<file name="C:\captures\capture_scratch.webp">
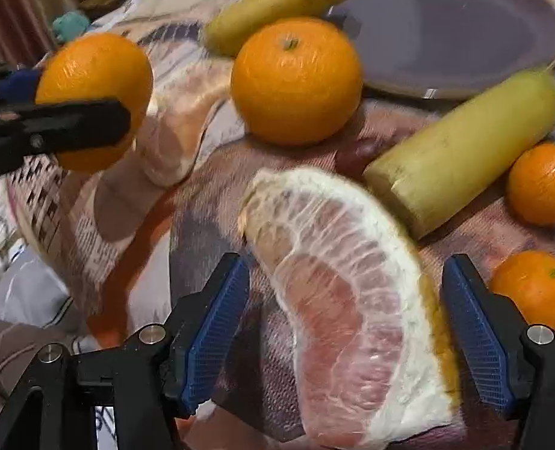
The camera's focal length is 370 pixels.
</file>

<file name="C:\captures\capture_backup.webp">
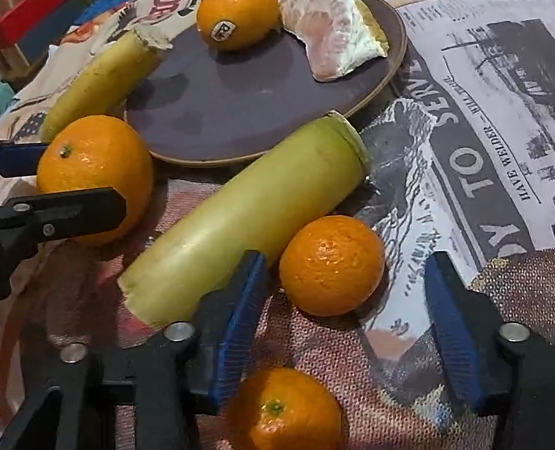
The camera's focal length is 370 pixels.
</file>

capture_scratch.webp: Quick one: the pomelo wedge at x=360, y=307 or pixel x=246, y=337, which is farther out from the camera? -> pixel x=246, y=337
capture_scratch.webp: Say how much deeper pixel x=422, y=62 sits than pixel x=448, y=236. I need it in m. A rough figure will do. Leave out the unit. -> 0.07
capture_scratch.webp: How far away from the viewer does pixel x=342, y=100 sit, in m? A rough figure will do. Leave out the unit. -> 0.16
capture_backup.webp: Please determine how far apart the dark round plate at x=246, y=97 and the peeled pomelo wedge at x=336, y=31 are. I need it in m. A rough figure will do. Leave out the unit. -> 0.07
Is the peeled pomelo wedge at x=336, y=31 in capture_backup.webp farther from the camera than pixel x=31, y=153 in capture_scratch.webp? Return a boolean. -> True
